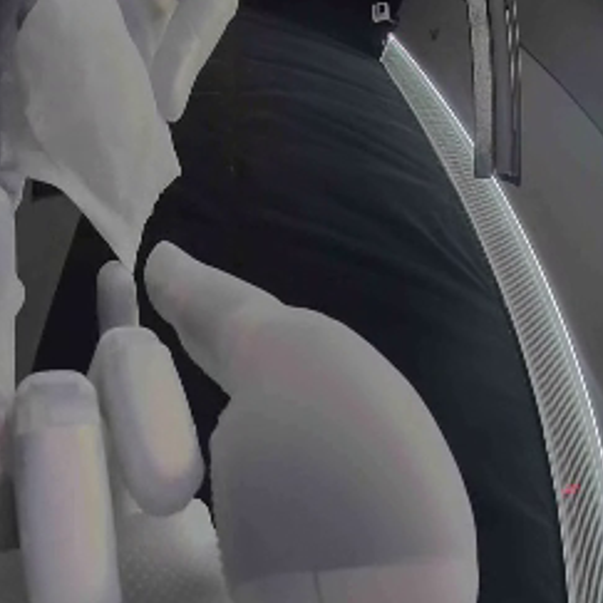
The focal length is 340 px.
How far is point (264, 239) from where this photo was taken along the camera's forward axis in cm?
111.9

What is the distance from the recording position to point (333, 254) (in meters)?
1.21

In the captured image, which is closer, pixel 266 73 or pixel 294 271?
pixel 294 271

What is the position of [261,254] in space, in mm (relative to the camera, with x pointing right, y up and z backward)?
(-126, 124, -1086)

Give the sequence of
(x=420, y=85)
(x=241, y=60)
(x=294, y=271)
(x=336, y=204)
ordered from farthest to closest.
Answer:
1. (x=420, y=85)
2. (x=241, y=60)
3. (x=336, y=204)
4. (x=294, y=271)

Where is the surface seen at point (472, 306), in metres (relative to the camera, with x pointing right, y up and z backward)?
(0.758, -0.002, -1.421)

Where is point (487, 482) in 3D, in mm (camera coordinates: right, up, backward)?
(674, -464, -1034)

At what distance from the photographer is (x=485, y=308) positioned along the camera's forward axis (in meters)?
1.45

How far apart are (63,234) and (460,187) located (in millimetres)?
1952

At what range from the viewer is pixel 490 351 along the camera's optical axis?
1.34m

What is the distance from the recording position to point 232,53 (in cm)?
169.7

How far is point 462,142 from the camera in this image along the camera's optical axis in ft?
5.99

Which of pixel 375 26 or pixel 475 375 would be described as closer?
pixel 475 375

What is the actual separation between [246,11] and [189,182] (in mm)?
1702

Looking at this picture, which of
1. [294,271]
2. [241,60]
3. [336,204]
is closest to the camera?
[294,271]

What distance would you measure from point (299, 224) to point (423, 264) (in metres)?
0.56

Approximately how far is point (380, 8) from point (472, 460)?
2584mm

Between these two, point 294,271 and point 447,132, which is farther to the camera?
point 447,132

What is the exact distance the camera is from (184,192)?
1.08 meters

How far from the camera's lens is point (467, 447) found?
106.9cm

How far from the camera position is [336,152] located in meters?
1.54

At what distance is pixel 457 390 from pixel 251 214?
886 millimetres

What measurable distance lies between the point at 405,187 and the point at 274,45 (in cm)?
108.9
